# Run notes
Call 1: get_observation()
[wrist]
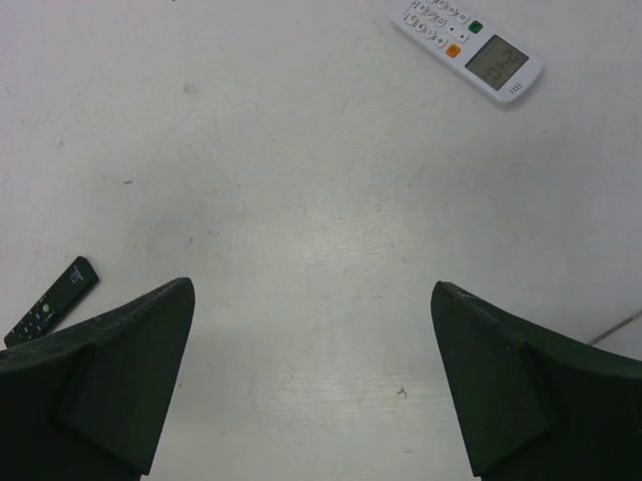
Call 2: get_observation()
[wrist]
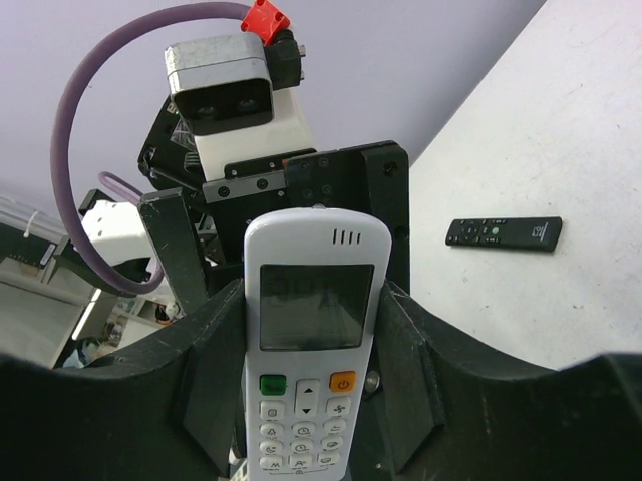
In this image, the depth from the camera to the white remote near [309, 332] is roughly 13.6 cm.
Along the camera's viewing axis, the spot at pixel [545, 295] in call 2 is 39.6 cm out.
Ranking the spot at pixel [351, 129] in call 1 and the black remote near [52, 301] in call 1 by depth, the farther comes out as the black remote near [52, 301] in call 1.
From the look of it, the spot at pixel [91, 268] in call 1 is 45.5 cm from the camera.
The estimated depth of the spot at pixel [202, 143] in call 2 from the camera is 19.9 cm.
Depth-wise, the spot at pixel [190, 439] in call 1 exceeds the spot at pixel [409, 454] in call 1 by 6.6 cm.
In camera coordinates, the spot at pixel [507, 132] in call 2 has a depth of 54.2 cm.
